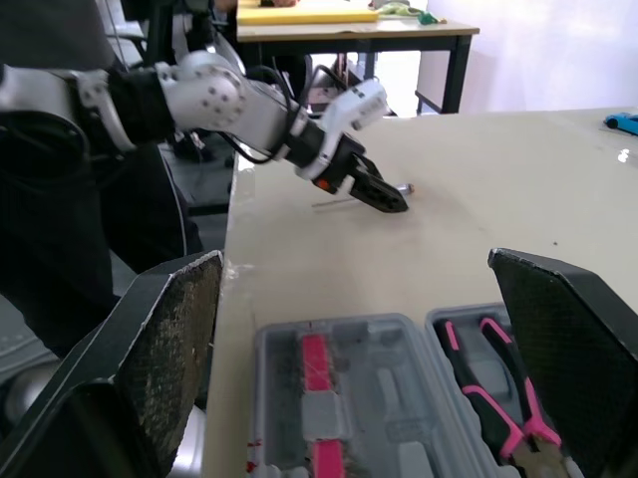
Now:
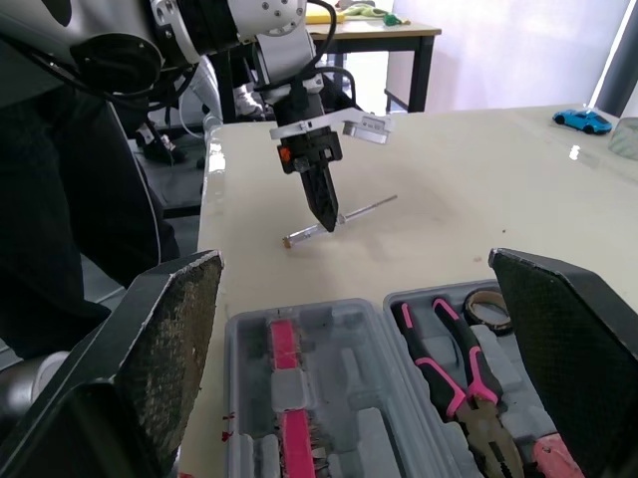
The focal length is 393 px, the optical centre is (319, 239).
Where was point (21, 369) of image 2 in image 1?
[43, 368]
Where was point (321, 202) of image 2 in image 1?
moved
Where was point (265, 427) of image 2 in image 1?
[294, 457]
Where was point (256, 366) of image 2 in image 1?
[285, 385]
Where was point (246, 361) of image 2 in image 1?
[274, 379]
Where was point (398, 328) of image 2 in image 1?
[442, 349]
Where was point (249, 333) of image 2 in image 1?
[278, 346]
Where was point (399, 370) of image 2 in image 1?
[445, 399]
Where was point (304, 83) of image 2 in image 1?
moved
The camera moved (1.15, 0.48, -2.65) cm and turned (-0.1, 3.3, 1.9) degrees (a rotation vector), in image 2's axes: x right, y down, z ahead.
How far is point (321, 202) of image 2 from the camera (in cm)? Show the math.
Same point in image 1: it moved, so can't triangulate
Depth by eye ≈ 40.7 cm
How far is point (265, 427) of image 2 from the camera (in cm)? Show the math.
Same point in image 1: (294, 457)
Lens distortion: small
Without the rotation = (294, 457) rotated by (0.1, -3.3, -1.9) degrees = (278, 458)
Disparity in y = 458 − 427 = 31 px
Pixels from centre = 458 − 239 = 219 px
Depth = (focal length × move down − pixels from centre × move ahead) ÷ disparity = (393 × 0.48 − 219 × (-2.65)) ÷ 31 = (188.64 − (-580.35)) ÷ 31 = 768.99 ÷ 31 = 24.8 cm
